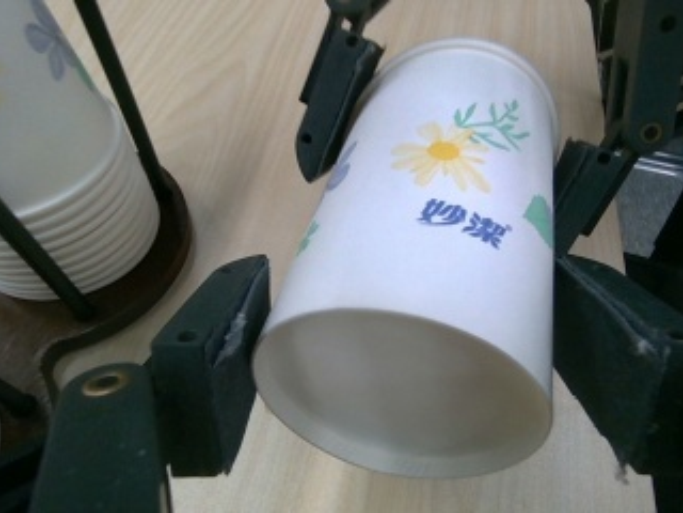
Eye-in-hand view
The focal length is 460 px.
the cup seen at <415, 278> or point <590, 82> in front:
the cup seen at <415, 278>
